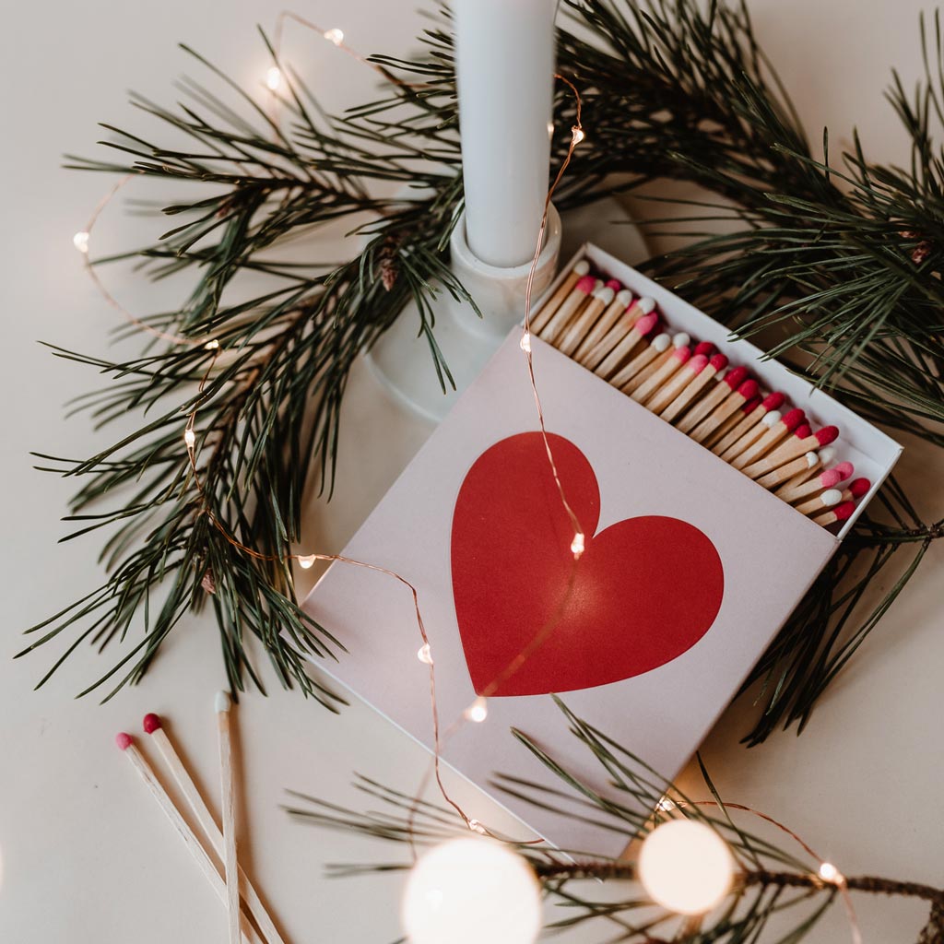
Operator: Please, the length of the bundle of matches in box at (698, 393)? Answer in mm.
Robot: I'd put the bundle of matches in box at (698, 393) at 104 millimeters.
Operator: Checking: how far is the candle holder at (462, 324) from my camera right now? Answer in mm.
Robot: It's about 442 millimeters away.
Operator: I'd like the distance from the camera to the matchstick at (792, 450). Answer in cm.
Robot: Close to 40.6 centimeters.
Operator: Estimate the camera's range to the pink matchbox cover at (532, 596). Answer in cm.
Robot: Approximately 40.6 centimeters.
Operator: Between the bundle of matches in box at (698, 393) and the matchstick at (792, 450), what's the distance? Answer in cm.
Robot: It's about 3.1 centimeters.
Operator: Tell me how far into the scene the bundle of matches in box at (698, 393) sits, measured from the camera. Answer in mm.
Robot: The bundle of matches in box at (698, 393) sits about 417 millimeters away.
